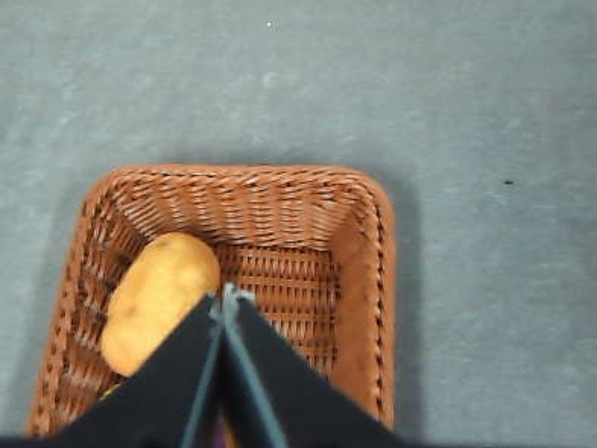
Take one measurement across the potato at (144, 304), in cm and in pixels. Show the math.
Physical span ≈ 8.4 cm
Edge pixels: (100, 348), (205, 245)
Apparent span = sqrt((205 - 100)^2 + (348 - 245)^2) = 147 px
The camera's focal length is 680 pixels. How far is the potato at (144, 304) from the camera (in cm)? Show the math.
Distance from the camera = focal length * physical span / apparent span = 680 * 8.4 / 147 = 38.9 cm
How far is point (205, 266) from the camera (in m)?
0.397
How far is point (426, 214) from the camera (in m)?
0.459
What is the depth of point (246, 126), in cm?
51.3
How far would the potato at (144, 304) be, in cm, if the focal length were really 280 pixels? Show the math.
Distance from the camera = focal length * physical span / apparent span = 280 * 8.4 / 147 = 16.0 cm
